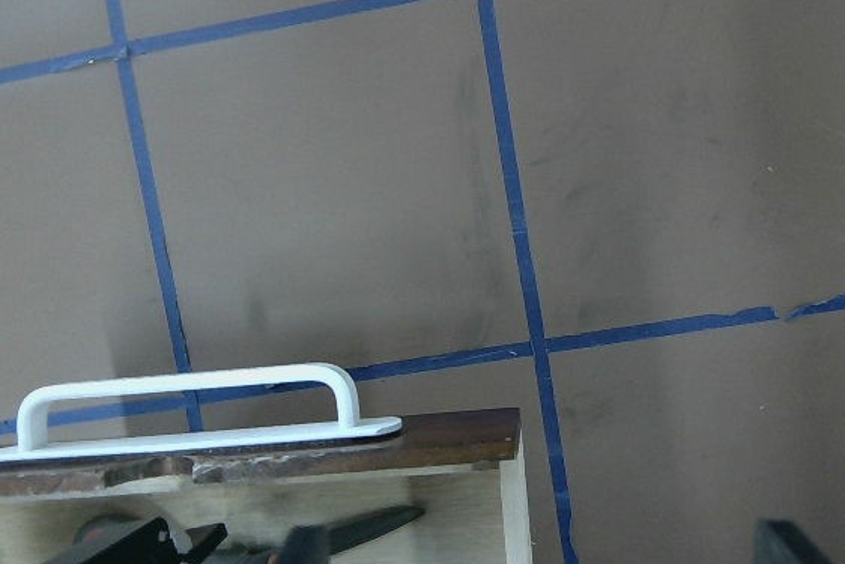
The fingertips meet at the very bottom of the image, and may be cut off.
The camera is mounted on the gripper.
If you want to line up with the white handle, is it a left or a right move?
left

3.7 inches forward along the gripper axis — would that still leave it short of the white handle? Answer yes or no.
yes

